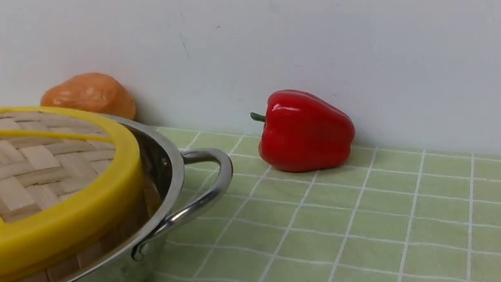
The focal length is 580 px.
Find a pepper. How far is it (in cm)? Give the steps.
Location: (307, 137)
Endpoints: (262, 135), (351, 122)
Span in pixels = sqrt((351 - 262)^2 + (135 - 122)^2) = 90 px
Actual span ≈ 8.6 cm
Depth = focal length * actual span / span in pixels = 580 * 8.6 / 90 = 55.4 cm
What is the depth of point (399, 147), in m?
0.61
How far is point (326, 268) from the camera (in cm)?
43.2
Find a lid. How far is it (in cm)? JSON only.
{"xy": [25, 175], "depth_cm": 34.8}
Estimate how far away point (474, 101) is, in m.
0.56
